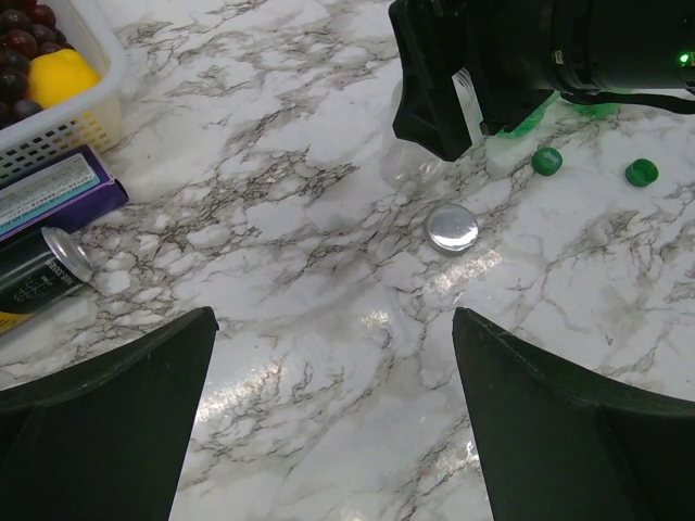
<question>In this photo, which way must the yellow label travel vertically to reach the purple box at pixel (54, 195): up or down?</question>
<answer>up</answer>
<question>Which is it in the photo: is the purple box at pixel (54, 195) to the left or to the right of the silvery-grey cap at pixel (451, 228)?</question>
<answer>left</answer>
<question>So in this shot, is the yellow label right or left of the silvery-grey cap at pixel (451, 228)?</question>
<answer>left</answer>
